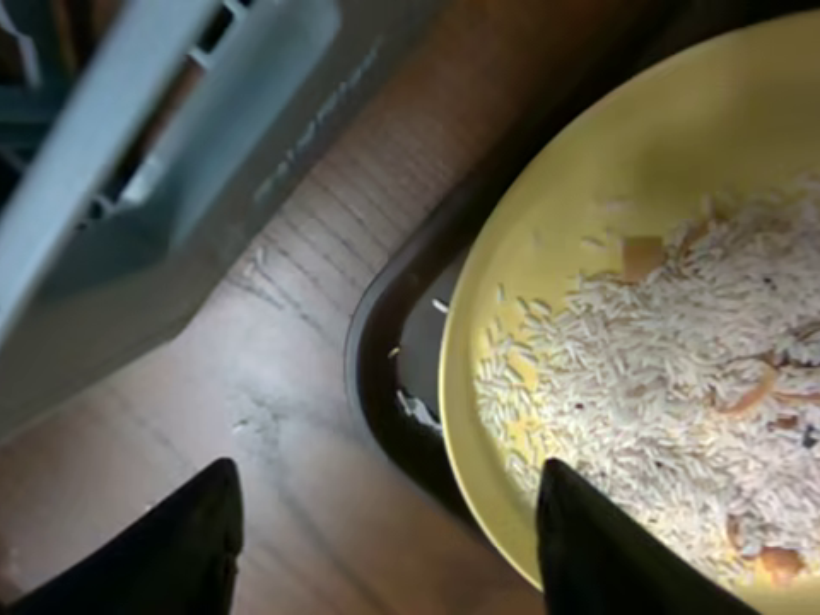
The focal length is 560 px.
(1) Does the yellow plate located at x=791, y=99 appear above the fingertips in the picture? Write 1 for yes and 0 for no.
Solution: 1.
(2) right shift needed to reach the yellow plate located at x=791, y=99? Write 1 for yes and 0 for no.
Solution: 1
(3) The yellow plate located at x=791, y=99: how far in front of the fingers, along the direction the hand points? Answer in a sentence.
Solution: Looking down the gripper's axis, the fingertips are behind the yellow plate located at x=791, y=99 by 7.7 centimetres.
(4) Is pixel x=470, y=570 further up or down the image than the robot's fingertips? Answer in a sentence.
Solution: In the image, pixel x=470, y=570 appears further down.
